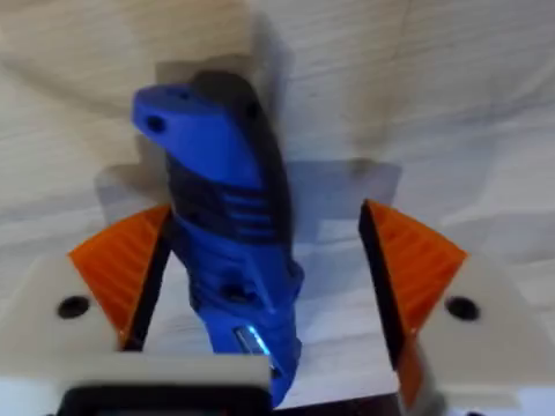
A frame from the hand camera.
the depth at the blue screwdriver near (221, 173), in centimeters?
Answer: 16.2 centimeters.
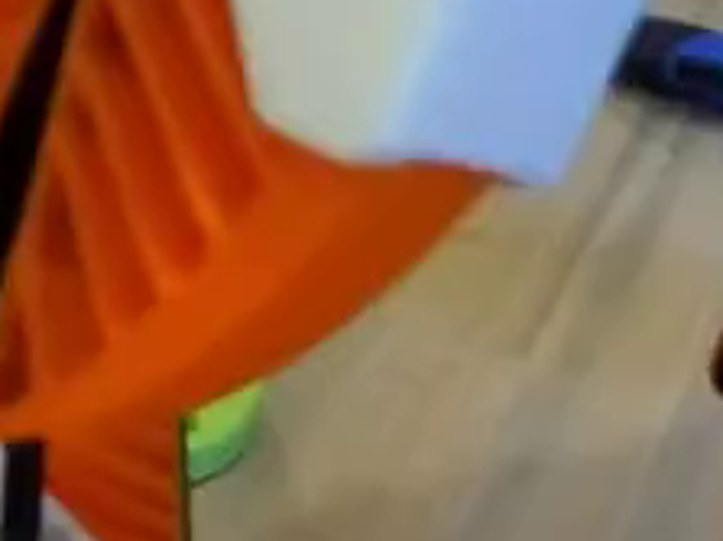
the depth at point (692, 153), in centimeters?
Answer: 63.3 centimeters.
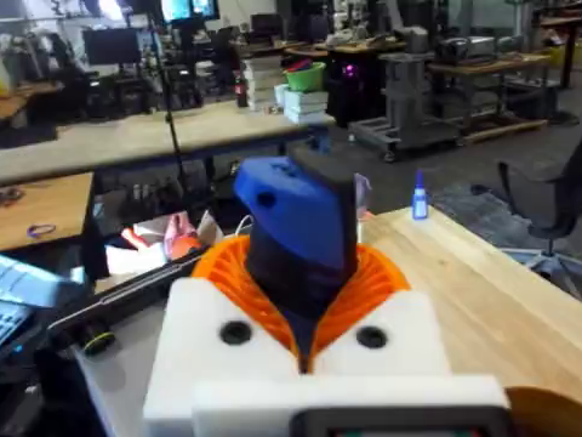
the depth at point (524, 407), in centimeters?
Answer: 45.9 centimeters.
